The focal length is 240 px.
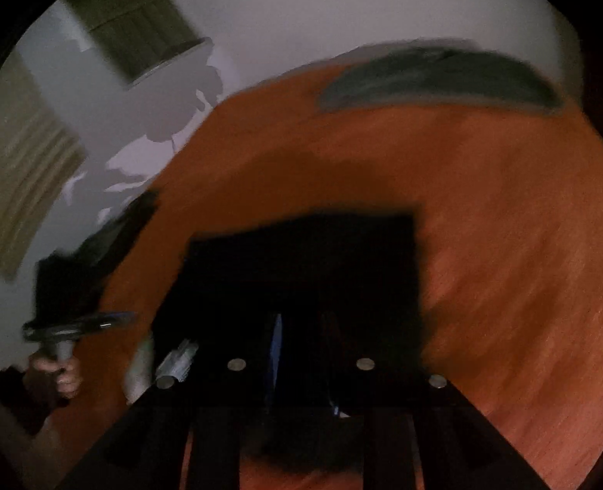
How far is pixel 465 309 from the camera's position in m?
0.139

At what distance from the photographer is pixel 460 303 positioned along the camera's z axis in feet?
0.470

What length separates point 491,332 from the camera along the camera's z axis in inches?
4.75

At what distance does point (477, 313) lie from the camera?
0.437ft

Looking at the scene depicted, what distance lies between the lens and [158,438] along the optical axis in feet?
0.139

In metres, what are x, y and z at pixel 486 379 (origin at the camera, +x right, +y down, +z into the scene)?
(0.127, 0.089, 0.105)

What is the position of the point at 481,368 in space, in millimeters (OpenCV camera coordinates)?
(124, 82, 112)

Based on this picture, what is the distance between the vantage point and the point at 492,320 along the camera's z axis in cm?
12.4

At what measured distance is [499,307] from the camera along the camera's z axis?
0.126 metres

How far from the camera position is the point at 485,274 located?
14.3cm

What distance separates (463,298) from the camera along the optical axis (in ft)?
0.472

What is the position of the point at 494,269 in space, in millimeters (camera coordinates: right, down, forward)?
(151, 17, 141)
